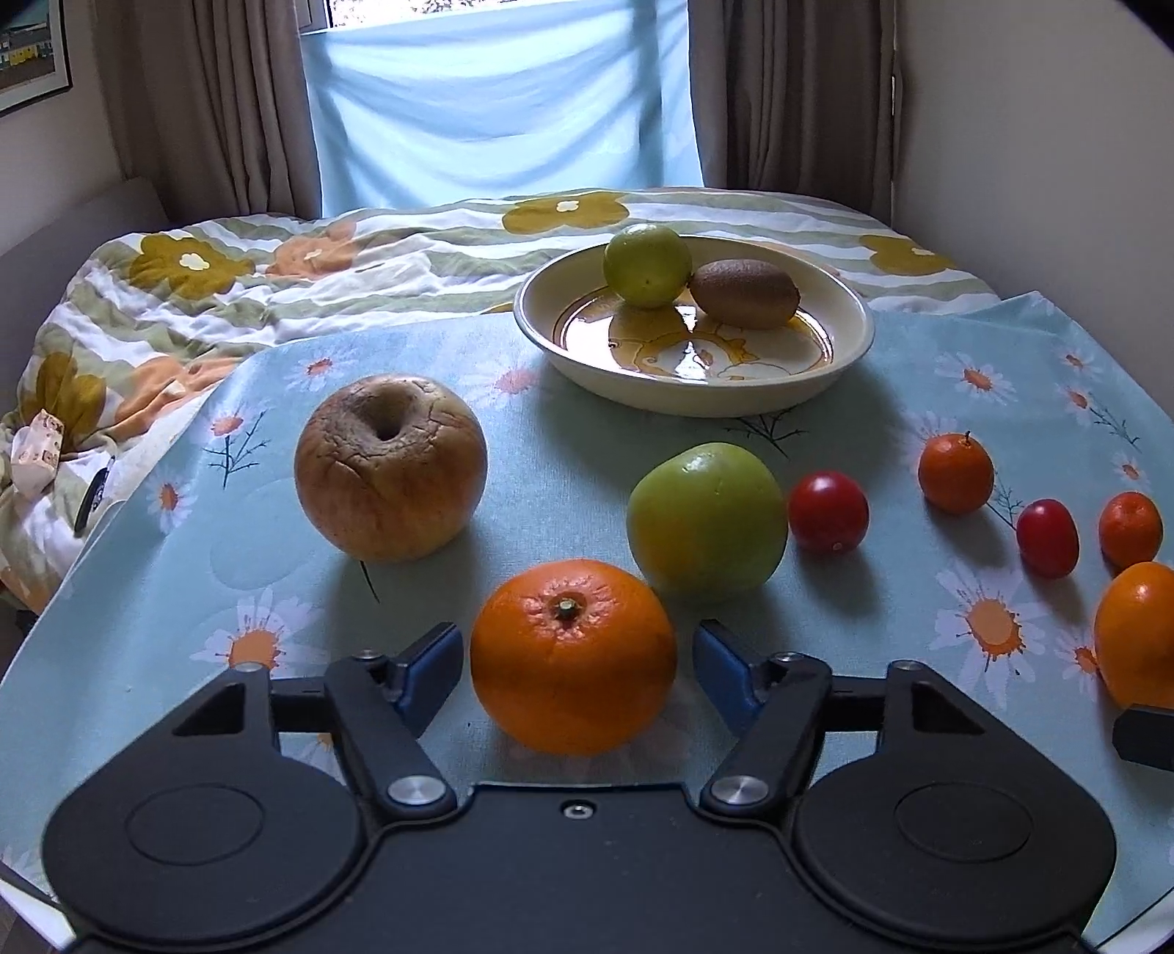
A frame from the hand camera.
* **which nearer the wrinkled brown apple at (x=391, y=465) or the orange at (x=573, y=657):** the orange
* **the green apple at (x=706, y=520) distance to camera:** 0.163 m
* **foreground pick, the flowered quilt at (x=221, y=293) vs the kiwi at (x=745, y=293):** the kiwi
